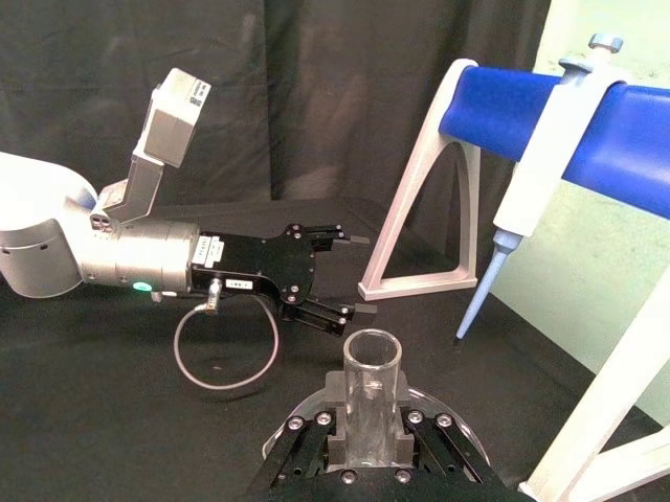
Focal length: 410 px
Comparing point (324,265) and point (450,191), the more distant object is point (450,191).
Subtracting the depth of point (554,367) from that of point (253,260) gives -98 mm.
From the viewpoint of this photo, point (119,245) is 300 mm away.
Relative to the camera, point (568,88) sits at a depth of 267 mm.
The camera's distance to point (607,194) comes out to 267 mm.
